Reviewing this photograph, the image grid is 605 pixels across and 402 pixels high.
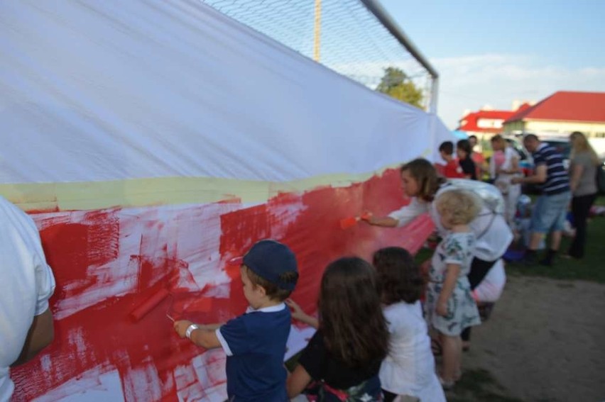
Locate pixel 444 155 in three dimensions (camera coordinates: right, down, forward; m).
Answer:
(2.18, -0.70, 7.07)

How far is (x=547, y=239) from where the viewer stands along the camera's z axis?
7.84 meters

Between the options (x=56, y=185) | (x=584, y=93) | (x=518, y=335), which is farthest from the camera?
(x=584, y=93)

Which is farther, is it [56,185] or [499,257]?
[499,257]

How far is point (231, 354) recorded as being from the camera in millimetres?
1630

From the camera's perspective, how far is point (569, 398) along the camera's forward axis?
10.2ft

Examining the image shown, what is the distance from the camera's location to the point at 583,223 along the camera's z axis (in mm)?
6582

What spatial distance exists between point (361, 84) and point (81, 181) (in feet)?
8.29

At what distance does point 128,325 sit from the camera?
1.62 m

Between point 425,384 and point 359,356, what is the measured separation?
643 millimetres

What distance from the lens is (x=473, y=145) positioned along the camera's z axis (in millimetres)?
10125

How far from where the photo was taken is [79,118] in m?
1.43

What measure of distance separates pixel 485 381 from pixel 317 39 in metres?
2.69

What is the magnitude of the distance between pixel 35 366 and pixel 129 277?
0.38m

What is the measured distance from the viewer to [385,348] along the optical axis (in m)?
1.91

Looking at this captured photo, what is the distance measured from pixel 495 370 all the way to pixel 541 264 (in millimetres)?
3491

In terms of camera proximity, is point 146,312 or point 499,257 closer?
point 146,312

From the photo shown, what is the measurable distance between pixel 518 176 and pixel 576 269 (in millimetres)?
1641

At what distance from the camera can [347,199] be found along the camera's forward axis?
341cm

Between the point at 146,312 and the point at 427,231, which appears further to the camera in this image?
the point at 427,231

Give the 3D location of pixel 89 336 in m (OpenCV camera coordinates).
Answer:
(-0.68, 0.44, 1.49)

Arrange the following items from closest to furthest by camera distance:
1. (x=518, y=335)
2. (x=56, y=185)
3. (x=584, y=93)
1. (x=56, y=185)
2. (x=518, y=335)
3. (x=584, y=93)

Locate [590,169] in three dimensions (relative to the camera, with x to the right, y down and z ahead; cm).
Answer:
(387, -43, 621)
